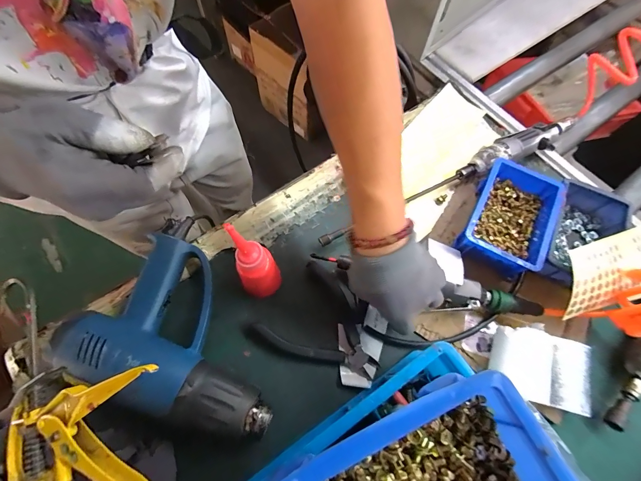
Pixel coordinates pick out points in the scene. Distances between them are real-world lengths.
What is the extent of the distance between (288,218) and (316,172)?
9.3 centimetres

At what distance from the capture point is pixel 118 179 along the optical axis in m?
0.216

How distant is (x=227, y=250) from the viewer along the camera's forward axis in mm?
447

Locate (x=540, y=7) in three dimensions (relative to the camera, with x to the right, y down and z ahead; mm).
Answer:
(508, -538, 733)

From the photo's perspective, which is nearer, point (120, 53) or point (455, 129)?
point (120, 53)

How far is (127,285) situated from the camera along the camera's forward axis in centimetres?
41.7

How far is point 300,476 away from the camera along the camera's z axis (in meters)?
0.213

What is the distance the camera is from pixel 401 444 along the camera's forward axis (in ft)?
0.780

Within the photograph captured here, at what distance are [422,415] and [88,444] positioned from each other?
0.265 m

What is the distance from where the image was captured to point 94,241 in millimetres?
1288

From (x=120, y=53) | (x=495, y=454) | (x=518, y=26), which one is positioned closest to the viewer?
(x=495, y=454)

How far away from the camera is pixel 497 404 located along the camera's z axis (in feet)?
0.784

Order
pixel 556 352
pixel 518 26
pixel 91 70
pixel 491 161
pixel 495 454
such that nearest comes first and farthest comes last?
1. pixel 495 454
2. pixel 91 70
3. pixel 556 352
4. pixel 491 161
5. pixel 518 26

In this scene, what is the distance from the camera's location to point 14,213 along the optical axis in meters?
1.232

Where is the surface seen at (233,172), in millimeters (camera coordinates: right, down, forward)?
(-202, -158, 740)

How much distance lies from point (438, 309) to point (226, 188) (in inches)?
22.49

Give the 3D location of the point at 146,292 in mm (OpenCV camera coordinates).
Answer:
(-207, 61, 377)

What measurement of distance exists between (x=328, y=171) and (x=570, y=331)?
0.397 m

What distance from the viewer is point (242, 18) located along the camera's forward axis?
132.0 centimetres

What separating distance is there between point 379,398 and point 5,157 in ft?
1.146

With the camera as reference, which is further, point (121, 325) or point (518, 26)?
point (518, 26)

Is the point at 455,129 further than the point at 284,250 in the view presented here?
Yes

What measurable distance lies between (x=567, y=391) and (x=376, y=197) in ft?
1.051
